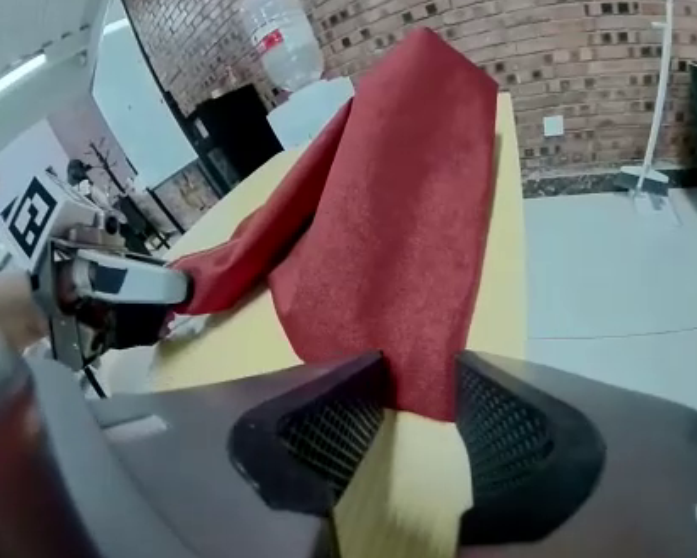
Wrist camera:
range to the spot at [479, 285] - 12.7 centimetres
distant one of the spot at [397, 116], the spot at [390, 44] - the spot at [390, 44]
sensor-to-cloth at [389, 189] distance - 13.7 centimetres
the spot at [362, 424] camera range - 11.3 centimetres
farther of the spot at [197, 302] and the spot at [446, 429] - the spot at [197, 302]
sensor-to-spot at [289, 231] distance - 21.7 centimetres
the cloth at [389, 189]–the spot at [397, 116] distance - 5.1 centimetres
